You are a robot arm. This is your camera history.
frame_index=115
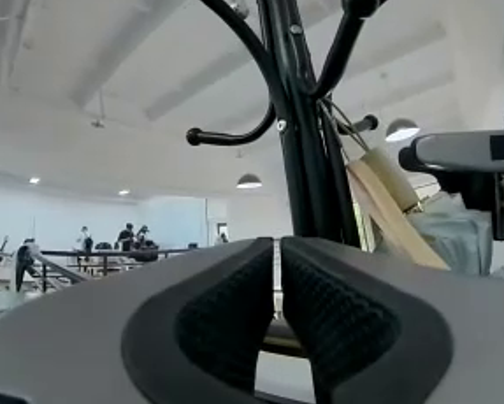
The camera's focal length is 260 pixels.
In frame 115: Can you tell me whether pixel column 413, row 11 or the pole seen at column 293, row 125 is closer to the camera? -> pole seen at column 293, row 125
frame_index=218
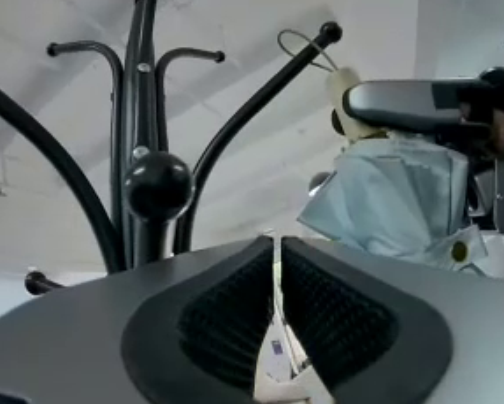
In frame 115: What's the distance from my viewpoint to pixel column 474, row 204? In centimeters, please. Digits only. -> 18
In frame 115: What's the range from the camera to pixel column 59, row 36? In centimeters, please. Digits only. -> 236
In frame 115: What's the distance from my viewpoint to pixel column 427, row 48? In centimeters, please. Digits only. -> 294
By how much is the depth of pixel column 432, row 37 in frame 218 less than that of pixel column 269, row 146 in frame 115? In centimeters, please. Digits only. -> 478
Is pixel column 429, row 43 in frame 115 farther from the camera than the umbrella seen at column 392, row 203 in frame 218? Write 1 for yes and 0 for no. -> 1
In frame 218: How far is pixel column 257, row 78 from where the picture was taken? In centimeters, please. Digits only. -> 316
